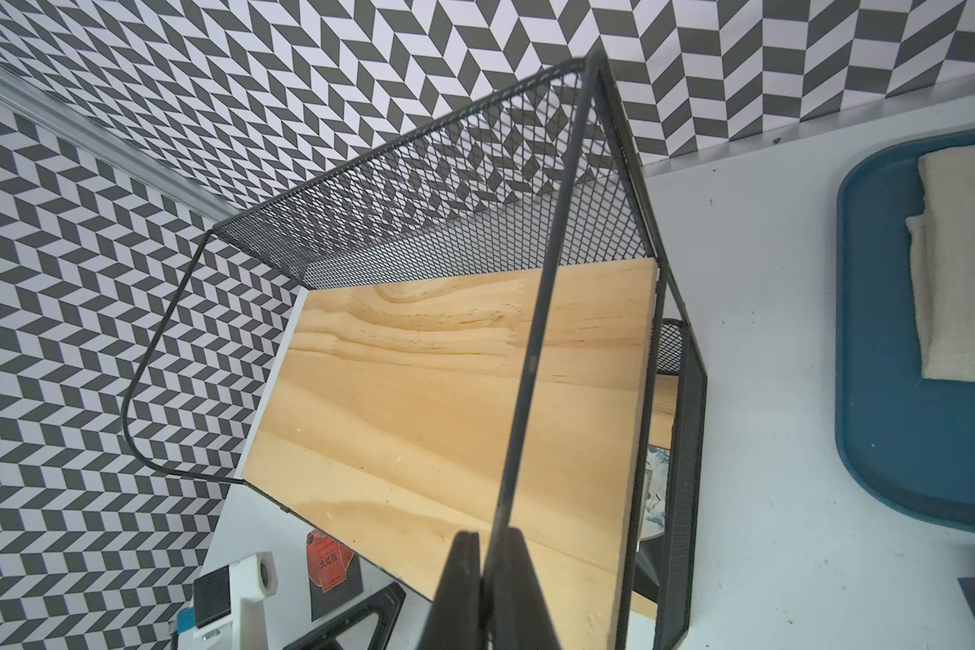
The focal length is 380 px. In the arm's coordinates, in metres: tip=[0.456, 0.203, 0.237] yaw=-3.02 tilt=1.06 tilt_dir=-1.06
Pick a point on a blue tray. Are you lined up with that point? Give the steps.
Blue tray: pixel (898, 410)
Where the gripper would land if lowered vertically: (552, 540)
Error right in the picture ≈ 0.151 m
Error up in the picture ≈ 0.064 m
Picture right, in the arm's axes = (cos(yaw), sin(yaw)) = (cos(-3.02), sin(-3.02)) = (-0.993, -0.121)
Picture up, in the arm's axes = (-sin(yaw), cos(yaw)) = (0.121, -0.993)
Move = error right × picture right + error up × picture up = 0.151 × (-0.993, -0.121) + 0.064 × (0.121, -0.993) = (-0.142, -0.082) m
Goal = tip + move = (0.456, 0.203) + (-0.142, -0.082) = (0.314, 0.121) m
Distance to move = √((-0.142)² + (-0.082)²) = 0.164 m
Lined up (within 0.02 m)? 0.164 ≥ 0.02, so no
